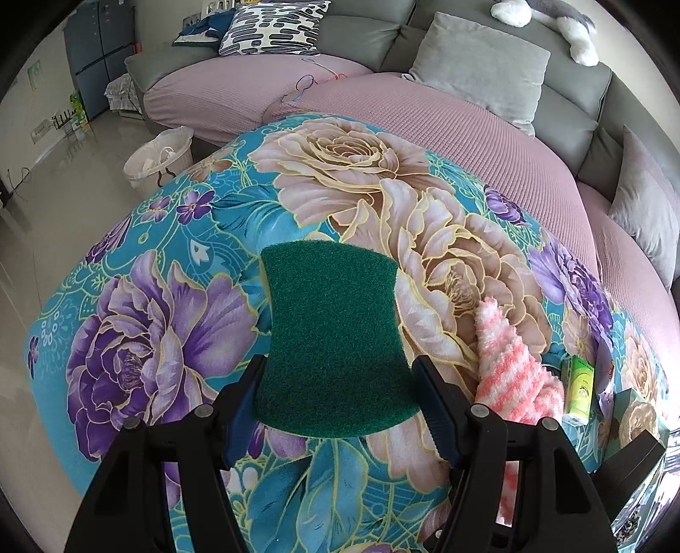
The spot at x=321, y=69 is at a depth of 559 mm.
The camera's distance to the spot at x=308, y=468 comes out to 144 mm.
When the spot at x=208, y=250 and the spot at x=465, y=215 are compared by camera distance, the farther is the spot at x=465, y=215.
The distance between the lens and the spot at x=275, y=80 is 489 mm.
